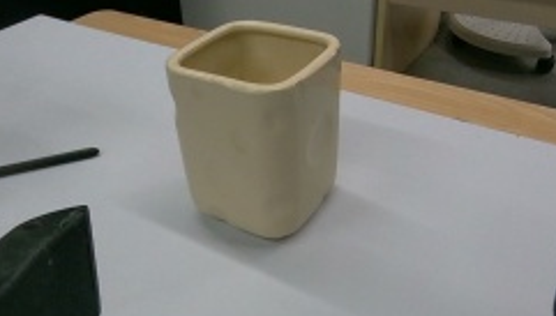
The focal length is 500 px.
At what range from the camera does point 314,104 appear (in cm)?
27.3

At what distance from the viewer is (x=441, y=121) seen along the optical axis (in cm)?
41.8

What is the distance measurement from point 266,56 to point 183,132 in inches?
3.00

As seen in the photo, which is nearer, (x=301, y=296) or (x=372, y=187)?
(x=301, y=296)

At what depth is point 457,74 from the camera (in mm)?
1785

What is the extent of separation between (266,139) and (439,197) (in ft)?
0.473

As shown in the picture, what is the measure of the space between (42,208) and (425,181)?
10.59 inches

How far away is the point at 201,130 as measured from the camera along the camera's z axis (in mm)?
278

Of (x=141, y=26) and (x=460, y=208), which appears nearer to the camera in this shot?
(x=460, y=208)

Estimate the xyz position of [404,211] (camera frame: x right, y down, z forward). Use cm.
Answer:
(8.3, 3.5, 32.8)

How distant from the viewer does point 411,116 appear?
425 mm

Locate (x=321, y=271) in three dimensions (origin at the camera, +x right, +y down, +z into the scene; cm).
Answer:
(2.6, 6.6, 28.9)

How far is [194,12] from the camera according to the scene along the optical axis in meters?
1.830

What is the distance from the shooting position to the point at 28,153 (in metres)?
0.406

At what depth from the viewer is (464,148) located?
38.3 cm

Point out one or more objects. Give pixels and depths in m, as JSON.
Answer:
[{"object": "cup", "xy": [261, 123], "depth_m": 0.254}]

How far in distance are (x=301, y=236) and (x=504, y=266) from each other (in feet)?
0.396

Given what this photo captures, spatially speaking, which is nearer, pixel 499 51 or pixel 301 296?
pixel 301 296
